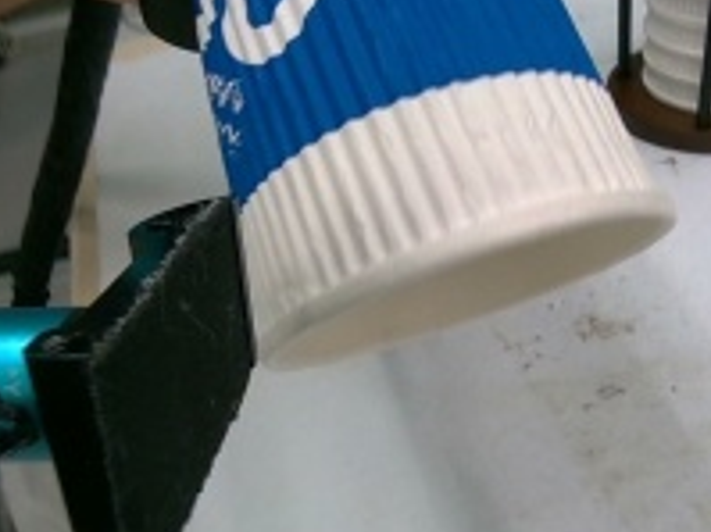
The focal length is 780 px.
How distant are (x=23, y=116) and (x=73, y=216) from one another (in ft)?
5.984

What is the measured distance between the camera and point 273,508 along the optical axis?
242 mm

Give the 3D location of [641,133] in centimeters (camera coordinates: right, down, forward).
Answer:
(13.9, -6.4, 36.1)

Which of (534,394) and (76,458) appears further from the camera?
(534,394)

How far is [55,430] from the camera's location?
0.077 metres

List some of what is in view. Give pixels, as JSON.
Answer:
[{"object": "cup", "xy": [423, 91]}]

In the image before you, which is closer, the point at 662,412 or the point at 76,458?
the point at 76,458

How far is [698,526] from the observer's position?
20.5 centimetres

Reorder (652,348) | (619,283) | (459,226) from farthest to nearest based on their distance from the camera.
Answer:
(619,283)
(652,348)
(459,226)

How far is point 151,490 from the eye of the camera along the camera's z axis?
84mm

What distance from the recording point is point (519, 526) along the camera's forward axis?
218 millimetres

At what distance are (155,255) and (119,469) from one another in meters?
0.027

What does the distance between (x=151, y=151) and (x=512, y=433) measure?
0.276 metres

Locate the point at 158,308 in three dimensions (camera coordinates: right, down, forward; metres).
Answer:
(-0.021, 0.005, 0.088)

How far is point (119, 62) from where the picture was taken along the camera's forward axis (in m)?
0.546

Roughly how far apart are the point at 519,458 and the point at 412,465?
0.034m

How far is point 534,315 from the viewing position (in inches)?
11.13

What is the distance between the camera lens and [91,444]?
0.251 feet
